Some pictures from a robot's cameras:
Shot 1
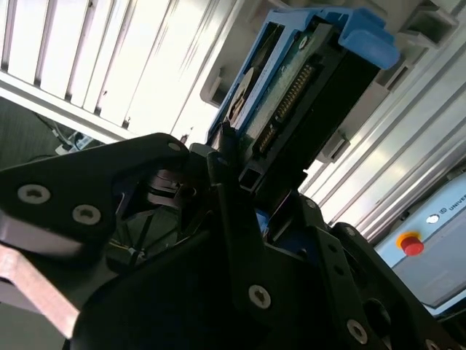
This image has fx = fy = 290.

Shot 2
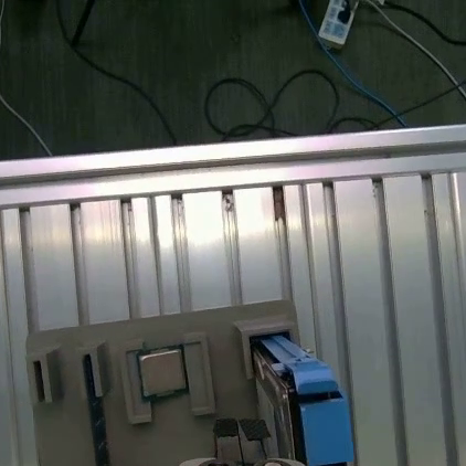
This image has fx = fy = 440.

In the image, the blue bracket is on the right.
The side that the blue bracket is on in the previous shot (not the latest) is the right.
